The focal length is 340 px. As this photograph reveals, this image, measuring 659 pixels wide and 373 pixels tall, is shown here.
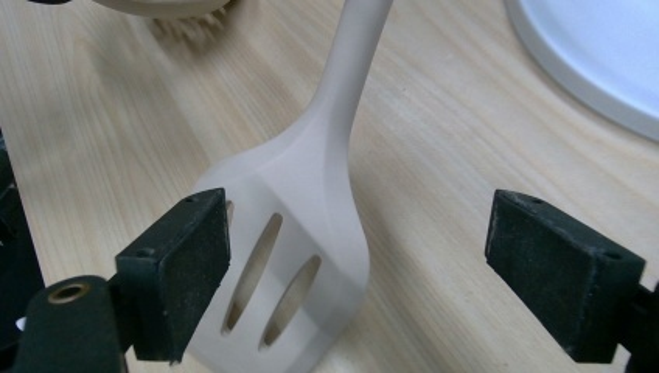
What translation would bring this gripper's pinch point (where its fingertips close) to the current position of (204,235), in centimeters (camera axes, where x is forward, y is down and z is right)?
(-3.1, 0.5, -3.9)

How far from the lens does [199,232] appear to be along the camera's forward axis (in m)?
0.079

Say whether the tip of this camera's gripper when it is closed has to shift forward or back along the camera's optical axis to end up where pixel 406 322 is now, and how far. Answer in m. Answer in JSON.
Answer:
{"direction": "forward", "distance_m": 0.026}

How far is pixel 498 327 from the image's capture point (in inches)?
5.19

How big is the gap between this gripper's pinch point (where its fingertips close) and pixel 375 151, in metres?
0.060

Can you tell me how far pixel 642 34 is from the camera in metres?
0.151

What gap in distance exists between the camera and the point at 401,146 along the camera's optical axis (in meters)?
0.165

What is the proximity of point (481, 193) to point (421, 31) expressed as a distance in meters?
0.097

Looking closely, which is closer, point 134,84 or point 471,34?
point 471,34

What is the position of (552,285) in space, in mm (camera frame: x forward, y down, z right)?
(74, 22, 49)

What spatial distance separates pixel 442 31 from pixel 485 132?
0.212 ft

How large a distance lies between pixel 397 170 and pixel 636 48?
11.8 centimetres

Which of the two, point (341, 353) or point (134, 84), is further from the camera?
point (134, 84)

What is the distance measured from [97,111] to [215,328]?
165mm

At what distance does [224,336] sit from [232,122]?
0.365ft

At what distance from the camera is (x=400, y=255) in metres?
0.147

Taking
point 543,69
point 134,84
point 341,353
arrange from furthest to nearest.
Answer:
point 134,84 > point 543,69 > point 341,353

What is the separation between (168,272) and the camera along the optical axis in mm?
65

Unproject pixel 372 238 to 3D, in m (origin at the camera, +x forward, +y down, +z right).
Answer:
(0.152, 0.024, 0.019)

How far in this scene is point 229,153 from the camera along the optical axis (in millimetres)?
180

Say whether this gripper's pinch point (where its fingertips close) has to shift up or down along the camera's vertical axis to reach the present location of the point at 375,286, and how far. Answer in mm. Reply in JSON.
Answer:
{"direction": "down", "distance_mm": 37}

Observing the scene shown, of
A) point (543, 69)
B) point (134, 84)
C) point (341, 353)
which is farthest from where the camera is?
point (134, 84)

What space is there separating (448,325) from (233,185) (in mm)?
102

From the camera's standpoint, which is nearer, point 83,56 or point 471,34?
point 471,34

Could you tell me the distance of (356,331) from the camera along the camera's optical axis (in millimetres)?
140

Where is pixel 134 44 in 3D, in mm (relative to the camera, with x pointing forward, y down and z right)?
(222, -94, -129)

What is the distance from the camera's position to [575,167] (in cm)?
14.7
